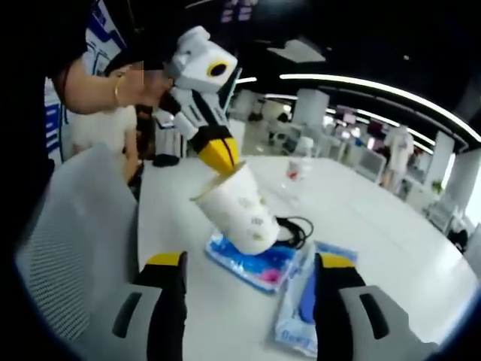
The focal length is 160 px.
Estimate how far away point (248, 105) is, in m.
4.956
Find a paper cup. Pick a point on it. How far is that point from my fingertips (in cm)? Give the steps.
Where the fingertips would meet: pixel (261, 248), depth ≈ 12.8 cm
Paper cup: pixel (231, 201), depth ≈ 14.5 cm
Forward = object depth - fingertip depth = 14.5 - 12.8 = 1.7 cm
Right of the fingertips ≈ -2.7 cm
Down from the fingertips ≈ -3.9 cm
Distance = sqrt(forward^2 + right^2 + down^2) = sqrt(1.7^2 + (-2.7)^2 + (-3.9)^2) = 5.0 cm
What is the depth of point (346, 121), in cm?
280.7
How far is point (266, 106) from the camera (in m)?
4.900
